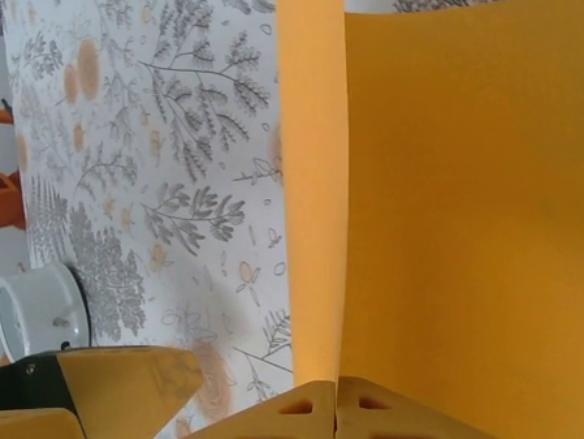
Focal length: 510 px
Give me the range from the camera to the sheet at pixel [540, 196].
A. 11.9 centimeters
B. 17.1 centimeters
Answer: A
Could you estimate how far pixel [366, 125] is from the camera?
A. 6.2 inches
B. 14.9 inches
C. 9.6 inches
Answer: A
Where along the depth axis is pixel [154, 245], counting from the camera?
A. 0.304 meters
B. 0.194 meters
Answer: A
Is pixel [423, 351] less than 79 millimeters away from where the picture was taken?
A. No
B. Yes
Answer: A
